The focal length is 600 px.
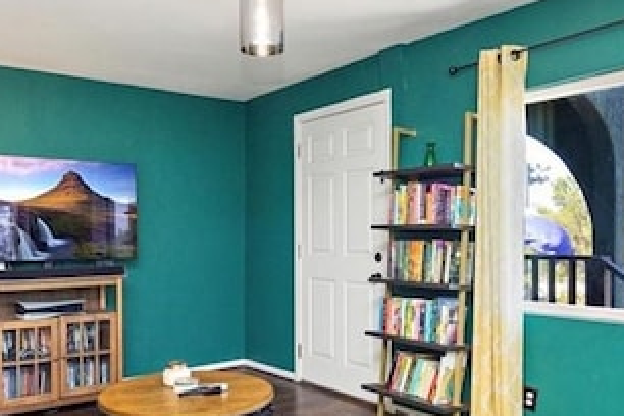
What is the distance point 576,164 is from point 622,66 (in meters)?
0.53

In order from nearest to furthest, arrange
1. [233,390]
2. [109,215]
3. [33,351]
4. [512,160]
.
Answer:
[233,390], [512,160], [33,351], [109,215]

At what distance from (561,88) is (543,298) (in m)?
1.10

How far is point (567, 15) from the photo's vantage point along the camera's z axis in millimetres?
3153

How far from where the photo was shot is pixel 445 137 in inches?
147

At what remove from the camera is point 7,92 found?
4252 millimetres

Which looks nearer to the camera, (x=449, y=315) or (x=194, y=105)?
(x=449, y=315)

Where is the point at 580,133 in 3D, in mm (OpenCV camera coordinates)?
(1375, -376, 3208)

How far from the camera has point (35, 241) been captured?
416 cm

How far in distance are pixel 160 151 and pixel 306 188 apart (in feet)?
4.14

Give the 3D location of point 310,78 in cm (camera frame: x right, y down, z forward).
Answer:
(-2, -100, 480)

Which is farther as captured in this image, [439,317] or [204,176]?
[204,176]

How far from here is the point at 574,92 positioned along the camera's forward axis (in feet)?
10.4

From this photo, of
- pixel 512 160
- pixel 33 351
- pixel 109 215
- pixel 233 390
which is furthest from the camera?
pixel 109 215

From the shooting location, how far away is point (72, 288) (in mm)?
4301

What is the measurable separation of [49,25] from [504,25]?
101 inches

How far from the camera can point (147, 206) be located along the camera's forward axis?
16.0ft

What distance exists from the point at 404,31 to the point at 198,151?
218 cm

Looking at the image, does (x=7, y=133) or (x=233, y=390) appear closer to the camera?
(x=233, y=390)

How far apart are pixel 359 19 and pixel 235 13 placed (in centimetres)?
71

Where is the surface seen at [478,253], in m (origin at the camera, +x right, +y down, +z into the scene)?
(0.88, 0.25, 3.28)

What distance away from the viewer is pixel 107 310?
172 inches

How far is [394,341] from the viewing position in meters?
3.63
